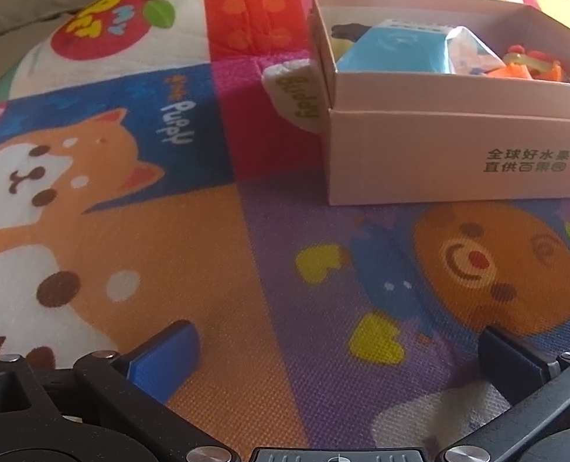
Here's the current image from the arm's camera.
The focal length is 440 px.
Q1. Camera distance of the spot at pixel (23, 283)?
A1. 18.1 cm

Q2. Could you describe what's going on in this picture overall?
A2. A dark gripper with two open fingers is poised above a colorful surface printed with cartoon animals. Further back sits an open box holding a few colorful items. Nothing appears to be held between the fingers.

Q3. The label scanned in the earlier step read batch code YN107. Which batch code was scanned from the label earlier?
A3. Batch code YN107

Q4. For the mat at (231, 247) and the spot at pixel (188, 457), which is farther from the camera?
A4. the mat at (231, 247)

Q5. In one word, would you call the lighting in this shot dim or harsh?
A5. Dim

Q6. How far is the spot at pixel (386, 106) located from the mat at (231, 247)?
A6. 9.1 cm

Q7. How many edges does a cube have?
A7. Twelve edges

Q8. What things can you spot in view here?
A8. I can see a pale pink open box with blue and orange items inside, a colorful cartoon-printed mat, and the gripper's dark fingers.

